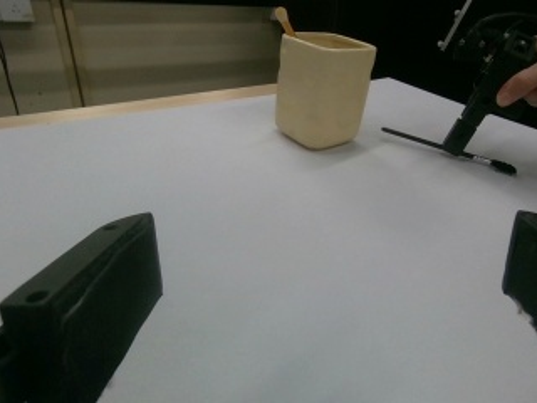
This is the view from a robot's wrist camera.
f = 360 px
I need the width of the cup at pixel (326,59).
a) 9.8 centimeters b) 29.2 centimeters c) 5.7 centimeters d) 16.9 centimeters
a) 9.8 centimeters
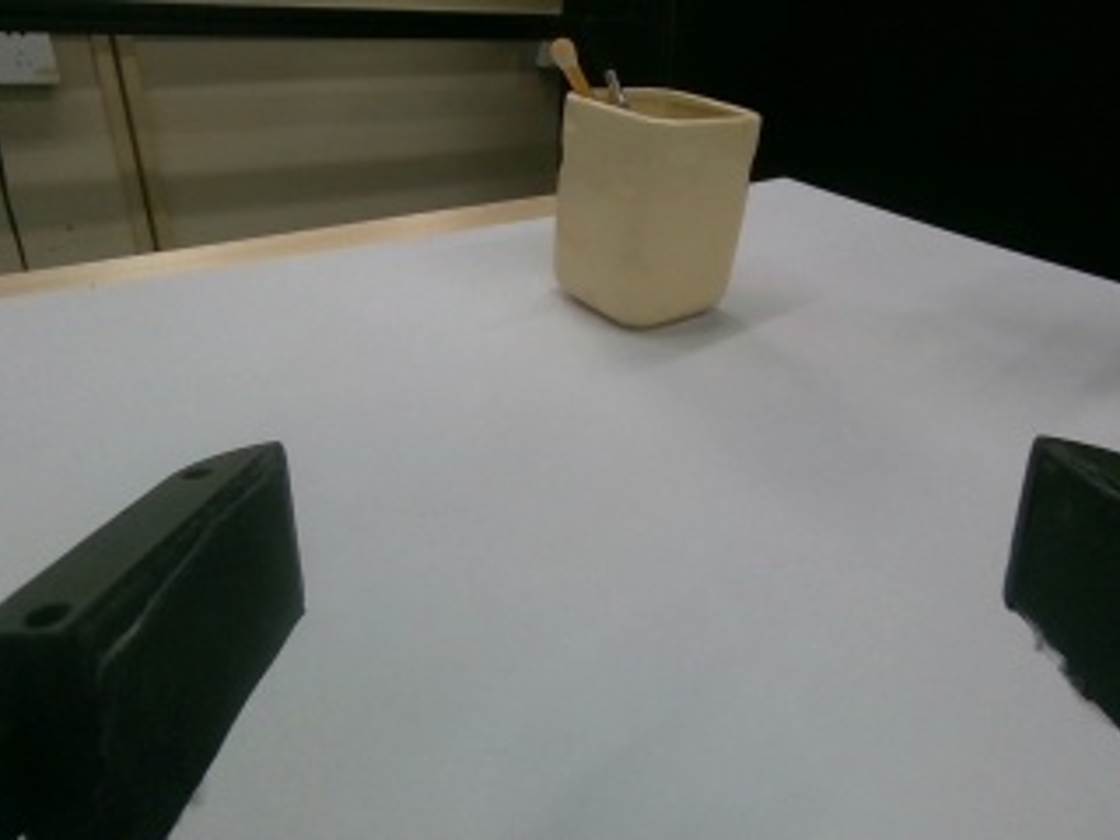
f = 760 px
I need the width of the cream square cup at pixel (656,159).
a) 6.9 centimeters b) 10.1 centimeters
b) 10.1 centimeters
